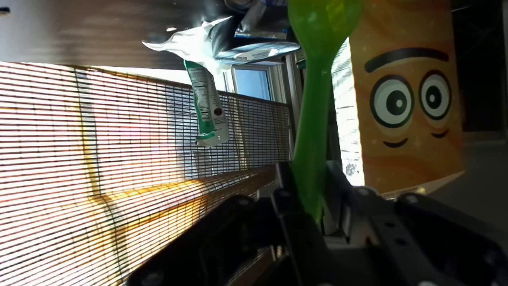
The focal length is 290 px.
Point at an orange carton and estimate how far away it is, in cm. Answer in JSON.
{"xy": [407, 99], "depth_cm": 39.5}
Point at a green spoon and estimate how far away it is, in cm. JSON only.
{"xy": [314, 99], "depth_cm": 16.1}
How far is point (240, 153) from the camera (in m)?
1.737
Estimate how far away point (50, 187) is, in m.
0.932
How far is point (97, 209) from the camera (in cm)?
104.2
